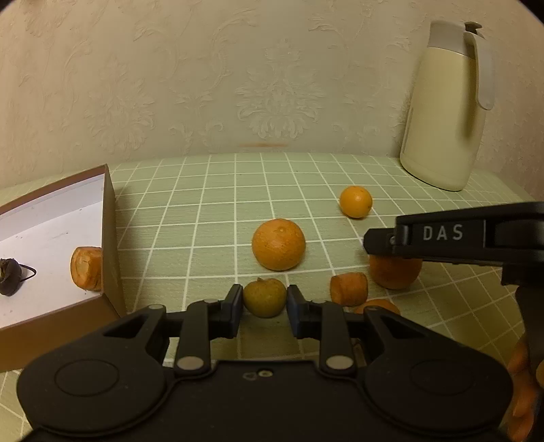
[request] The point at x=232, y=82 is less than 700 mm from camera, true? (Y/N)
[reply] Y.
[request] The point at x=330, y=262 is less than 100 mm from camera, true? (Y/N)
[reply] N.
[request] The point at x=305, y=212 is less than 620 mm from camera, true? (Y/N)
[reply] Y.
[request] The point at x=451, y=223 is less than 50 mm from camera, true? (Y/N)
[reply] N.
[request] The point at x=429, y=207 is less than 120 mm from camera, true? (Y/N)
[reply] N.
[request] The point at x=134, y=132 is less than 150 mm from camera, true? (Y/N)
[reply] N.
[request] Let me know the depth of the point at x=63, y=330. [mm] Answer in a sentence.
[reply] Seen from the camera, the point at x=63, y=330 lies at a depth of 104 mm.
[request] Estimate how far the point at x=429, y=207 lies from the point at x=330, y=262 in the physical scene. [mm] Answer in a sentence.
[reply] In the real scene, the point at x=330, y=262 and the point at x=429, y=207 are separated by 185 mm, point to point.
